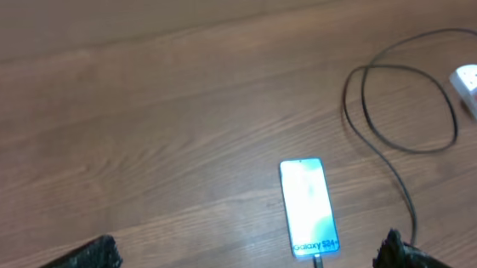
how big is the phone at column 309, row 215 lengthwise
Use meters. It's about 0.15 meters long.
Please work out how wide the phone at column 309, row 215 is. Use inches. Looks like 3 inches.
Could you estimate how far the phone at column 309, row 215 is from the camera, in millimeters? Looks like 450 millimeters.
